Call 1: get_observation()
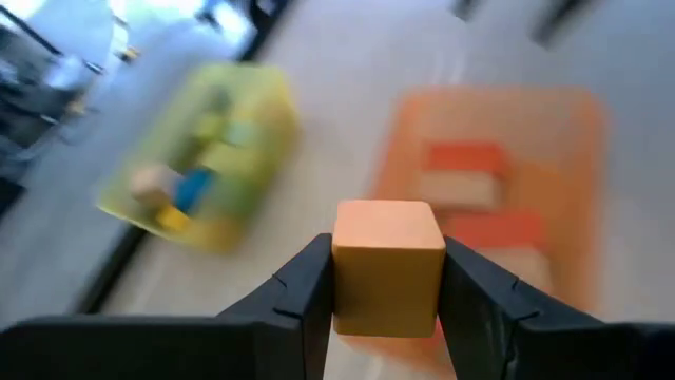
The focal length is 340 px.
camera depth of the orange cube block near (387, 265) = 8.8 cm.
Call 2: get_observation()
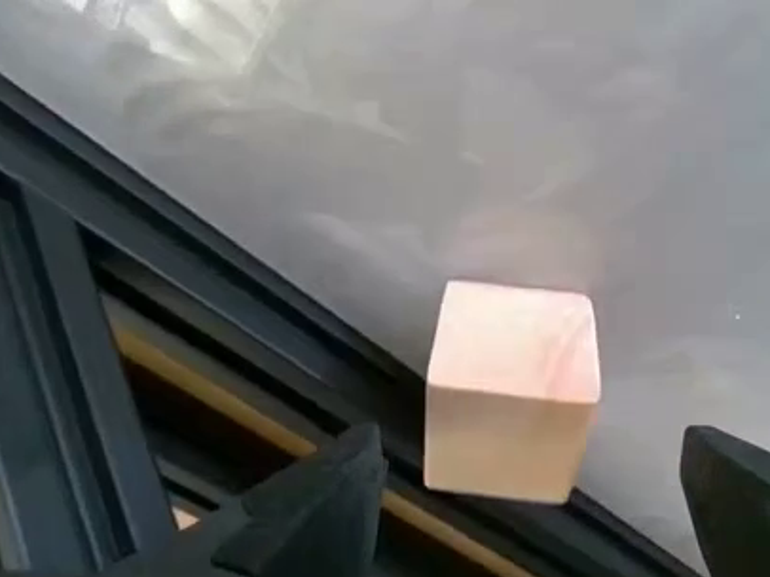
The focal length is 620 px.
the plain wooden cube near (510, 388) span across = 2.9 cm.
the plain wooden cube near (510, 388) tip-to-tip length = 4.1 cm.
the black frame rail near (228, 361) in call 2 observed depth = 13.0 cm.
